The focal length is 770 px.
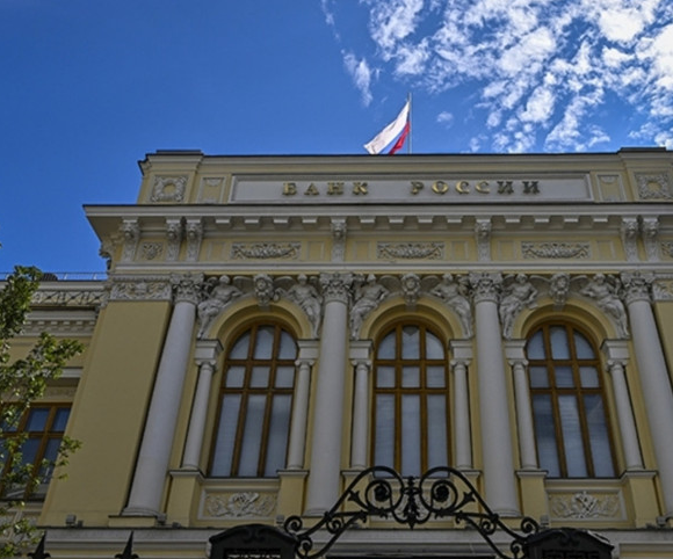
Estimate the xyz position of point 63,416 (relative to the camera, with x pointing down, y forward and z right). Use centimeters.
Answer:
(341, 1915, -679)

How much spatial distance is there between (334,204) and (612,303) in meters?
6.97

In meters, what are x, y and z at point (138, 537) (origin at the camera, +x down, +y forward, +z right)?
(4.96, 14.82, -3.80)

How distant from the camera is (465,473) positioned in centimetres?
1562

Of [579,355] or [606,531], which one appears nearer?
[606,531]

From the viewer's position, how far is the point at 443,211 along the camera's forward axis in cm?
1879

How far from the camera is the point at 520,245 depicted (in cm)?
1877

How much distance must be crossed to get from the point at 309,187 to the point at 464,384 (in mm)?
6715

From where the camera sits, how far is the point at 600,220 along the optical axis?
18492 millimetres

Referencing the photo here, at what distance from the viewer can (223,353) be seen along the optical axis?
18.2 meters

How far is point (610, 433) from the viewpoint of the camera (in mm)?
16500

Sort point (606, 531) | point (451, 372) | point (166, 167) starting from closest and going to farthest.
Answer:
point (606, 531)
point (451, 372)
point (166, 167)

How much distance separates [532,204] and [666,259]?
3.40 m

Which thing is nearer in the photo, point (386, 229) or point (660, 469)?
point (660, 469)

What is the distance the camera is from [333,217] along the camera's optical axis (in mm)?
18838

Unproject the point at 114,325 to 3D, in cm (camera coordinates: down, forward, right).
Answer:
(107, 1792, -517)

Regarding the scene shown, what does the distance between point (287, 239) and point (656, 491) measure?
32.8 feet

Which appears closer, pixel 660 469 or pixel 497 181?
pixel 660 469

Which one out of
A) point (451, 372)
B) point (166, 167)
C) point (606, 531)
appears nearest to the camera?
point (606, 531)

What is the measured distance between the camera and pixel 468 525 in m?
15.0

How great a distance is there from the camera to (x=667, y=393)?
16162mm

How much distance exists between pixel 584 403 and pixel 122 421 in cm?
1006

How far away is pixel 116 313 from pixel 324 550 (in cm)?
1083
